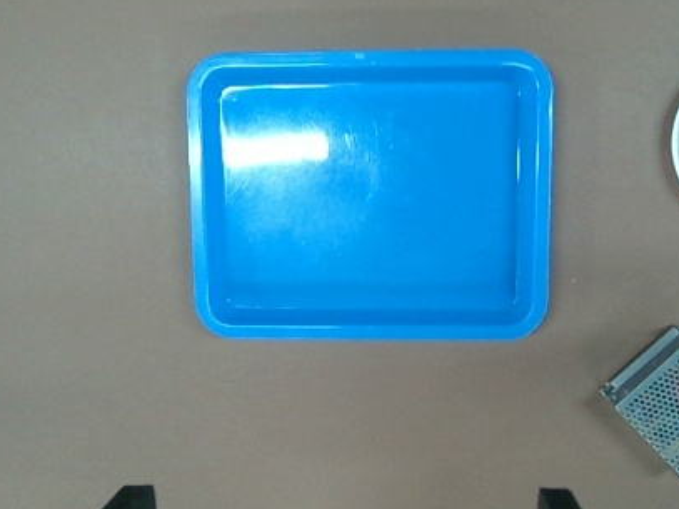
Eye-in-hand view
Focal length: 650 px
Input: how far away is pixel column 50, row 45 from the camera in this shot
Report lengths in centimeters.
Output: I'd estimate 64.4 centimeters.
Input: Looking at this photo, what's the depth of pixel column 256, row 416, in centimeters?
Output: Estimated at 65.6 centimeters.
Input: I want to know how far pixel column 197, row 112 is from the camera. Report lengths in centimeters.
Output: Pixel column 197, row 112 sits about 60.7 centimeters away.
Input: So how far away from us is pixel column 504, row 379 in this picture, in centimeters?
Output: 62.7 centimeters or so.
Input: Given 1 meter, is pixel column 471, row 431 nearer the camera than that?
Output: Yes.
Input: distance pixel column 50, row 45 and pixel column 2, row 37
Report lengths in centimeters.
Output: 4.8 centimeters
